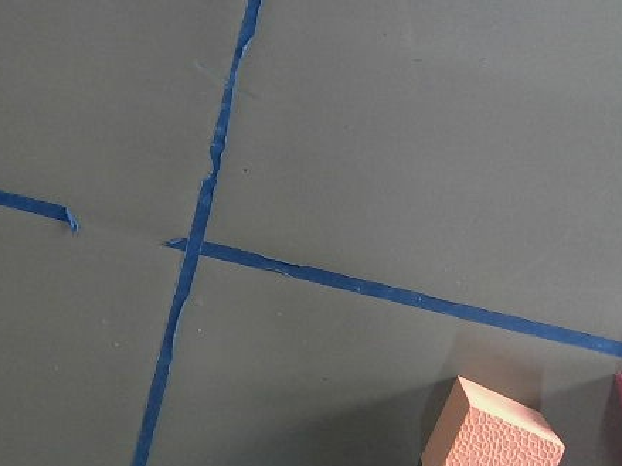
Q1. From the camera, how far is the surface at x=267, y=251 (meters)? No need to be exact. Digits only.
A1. 0.44

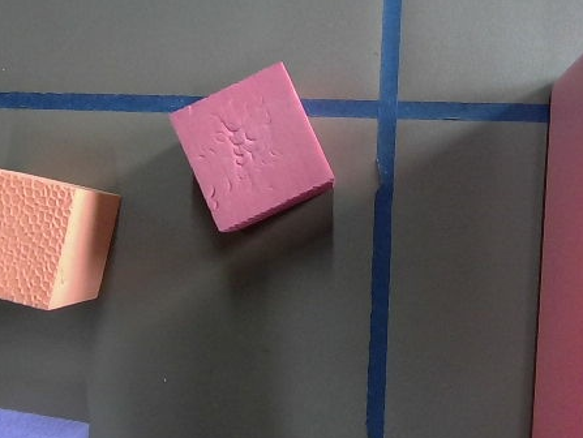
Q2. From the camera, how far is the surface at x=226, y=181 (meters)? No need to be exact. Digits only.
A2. 0.28

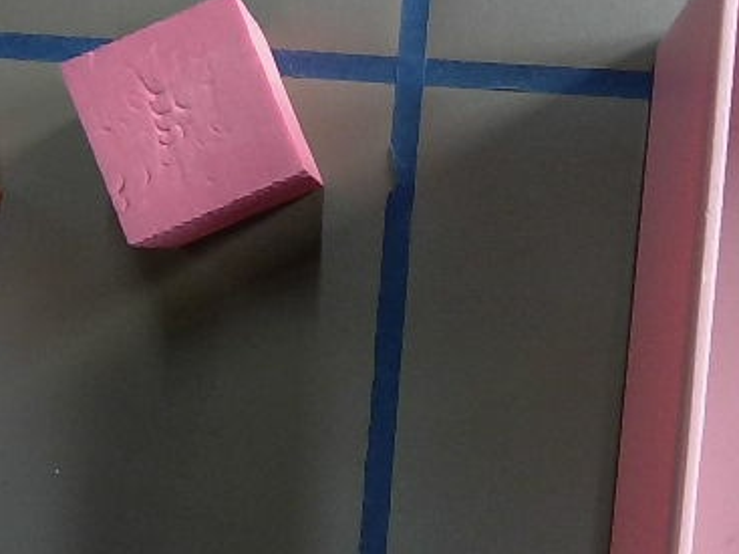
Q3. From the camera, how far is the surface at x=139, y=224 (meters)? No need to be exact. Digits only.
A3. 0.29

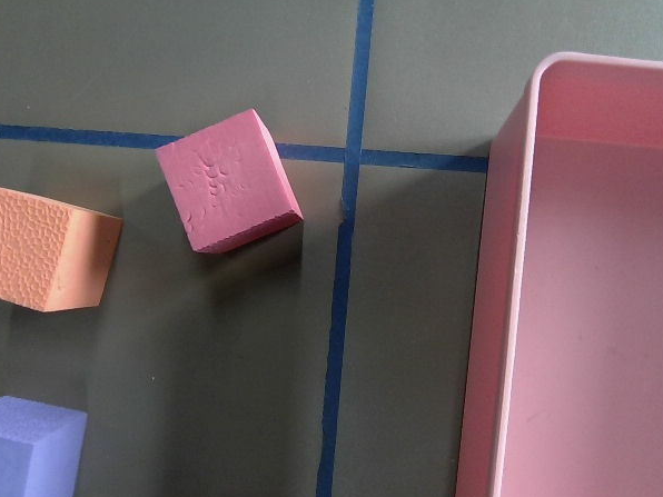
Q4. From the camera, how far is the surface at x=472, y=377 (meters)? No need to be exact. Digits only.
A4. 0.31

